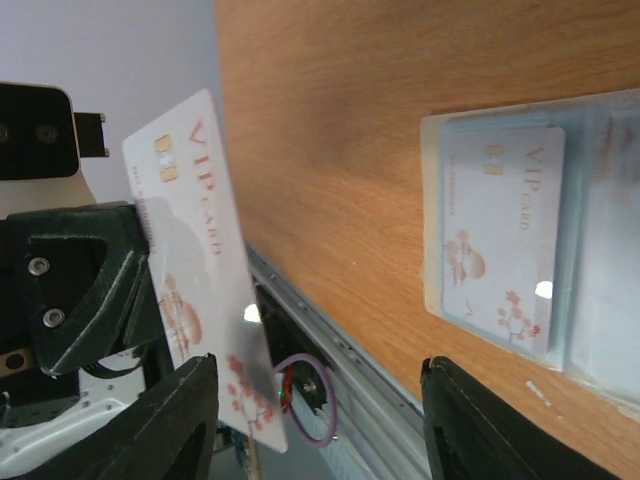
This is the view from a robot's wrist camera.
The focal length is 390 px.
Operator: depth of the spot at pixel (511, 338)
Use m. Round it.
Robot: It's roughly 0.16 m from the lens.
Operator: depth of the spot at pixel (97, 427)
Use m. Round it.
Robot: It's roughly 0.38 m from the lens.
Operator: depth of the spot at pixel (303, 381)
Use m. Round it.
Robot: It's roughly 0.40 m from the lens.
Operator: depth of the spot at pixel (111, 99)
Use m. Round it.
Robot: It's roughly 0.59 m from the lens.
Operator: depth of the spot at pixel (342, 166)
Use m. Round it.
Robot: It's roughly 0.29 m from the lens.
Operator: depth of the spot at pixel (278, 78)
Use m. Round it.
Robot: It's roughly 0.37 m from the lens.
